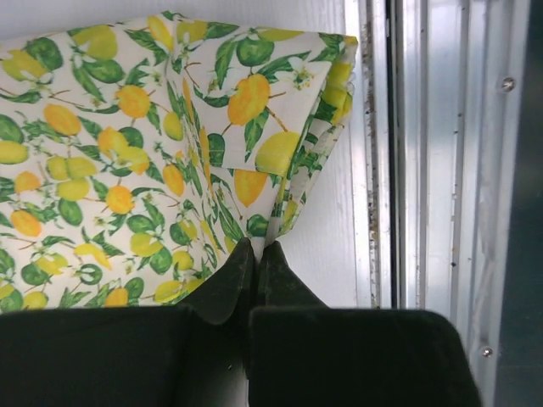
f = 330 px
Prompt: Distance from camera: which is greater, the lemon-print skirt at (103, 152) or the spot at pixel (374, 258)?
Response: The spot at pixel (374, 258).

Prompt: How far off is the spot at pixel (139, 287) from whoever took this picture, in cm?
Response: 27.5cm.

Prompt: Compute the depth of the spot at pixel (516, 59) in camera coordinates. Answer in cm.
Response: 24.1cm.

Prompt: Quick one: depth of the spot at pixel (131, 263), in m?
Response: 0.273m.

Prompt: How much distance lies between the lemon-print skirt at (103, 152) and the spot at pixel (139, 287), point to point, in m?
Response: 0.112m.

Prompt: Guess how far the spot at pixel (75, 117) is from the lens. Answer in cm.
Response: 23.6cm.

